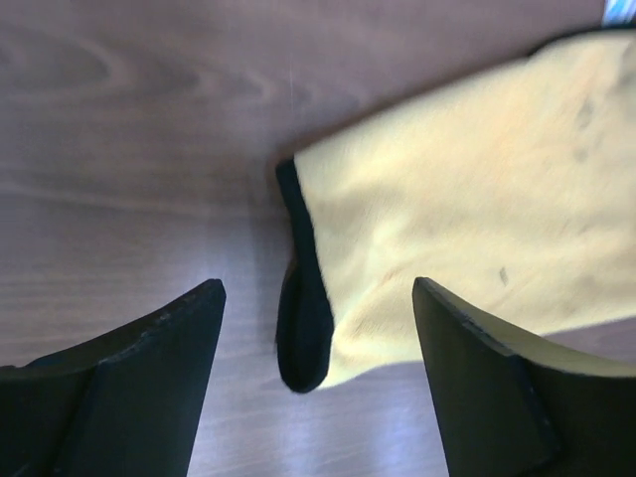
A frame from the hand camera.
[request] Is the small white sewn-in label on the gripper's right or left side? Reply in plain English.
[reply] The small white sewn-in label lies to the gripper's right.
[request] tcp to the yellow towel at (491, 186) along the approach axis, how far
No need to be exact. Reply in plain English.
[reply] Depth-wise, along the approach, the yellow towel lies in front of the fingers by 9 centimetres.
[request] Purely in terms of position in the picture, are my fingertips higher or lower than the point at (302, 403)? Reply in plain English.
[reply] In the picture, the fingertips appear higher than the point at (302, 403).
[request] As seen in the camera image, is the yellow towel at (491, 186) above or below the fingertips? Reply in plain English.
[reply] The yellow towel at (491, 186) appears above the fingertips in the camera image.
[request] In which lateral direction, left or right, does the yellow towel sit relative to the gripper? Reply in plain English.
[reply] The side of the gripper that the yellow towel is on is the right.
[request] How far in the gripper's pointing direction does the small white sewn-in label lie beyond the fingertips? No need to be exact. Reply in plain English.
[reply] Projected onto the approach axis, the distance from the fingertips to the small white sewn-in label comes to 16 centimetres.
